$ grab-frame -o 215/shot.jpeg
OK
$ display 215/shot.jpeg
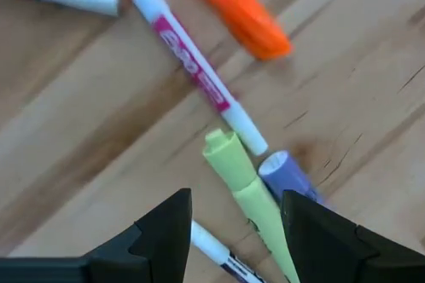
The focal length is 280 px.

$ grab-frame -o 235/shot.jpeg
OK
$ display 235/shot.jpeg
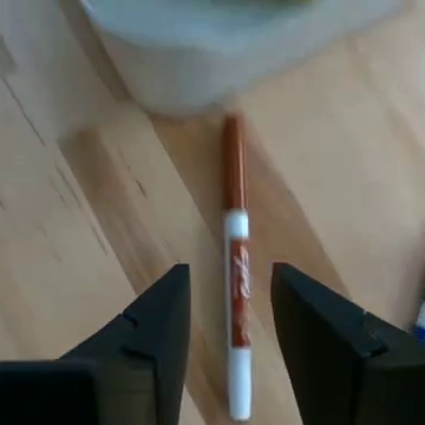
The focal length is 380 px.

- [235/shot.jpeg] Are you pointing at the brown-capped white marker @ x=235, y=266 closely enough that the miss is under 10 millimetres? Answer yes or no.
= No
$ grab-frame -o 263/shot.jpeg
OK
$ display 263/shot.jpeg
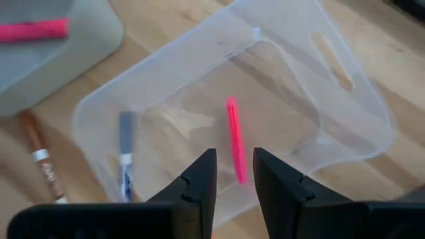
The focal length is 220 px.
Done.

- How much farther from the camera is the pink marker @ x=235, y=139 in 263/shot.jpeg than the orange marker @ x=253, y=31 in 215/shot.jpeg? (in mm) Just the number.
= 99
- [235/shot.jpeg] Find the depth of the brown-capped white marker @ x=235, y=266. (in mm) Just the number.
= 171
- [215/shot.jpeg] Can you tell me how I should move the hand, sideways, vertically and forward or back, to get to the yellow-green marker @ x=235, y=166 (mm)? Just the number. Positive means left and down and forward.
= [1, -6, 25]
